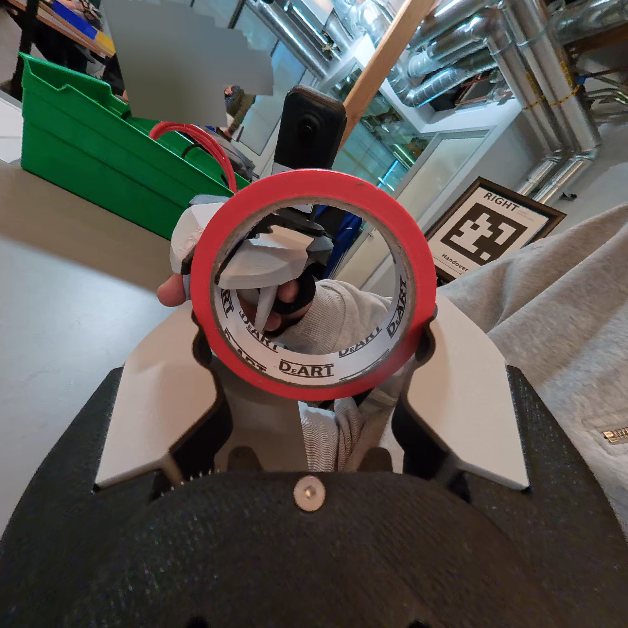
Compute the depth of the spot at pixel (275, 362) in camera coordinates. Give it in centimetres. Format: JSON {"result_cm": 12.8}
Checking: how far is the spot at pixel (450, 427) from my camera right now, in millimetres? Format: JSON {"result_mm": 65}
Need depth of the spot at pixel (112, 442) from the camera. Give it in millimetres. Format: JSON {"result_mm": 62}
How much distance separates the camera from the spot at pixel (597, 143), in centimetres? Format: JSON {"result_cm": 218.3}
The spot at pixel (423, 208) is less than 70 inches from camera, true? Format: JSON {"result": false}
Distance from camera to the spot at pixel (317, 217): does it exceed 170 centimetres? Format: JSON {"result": true}
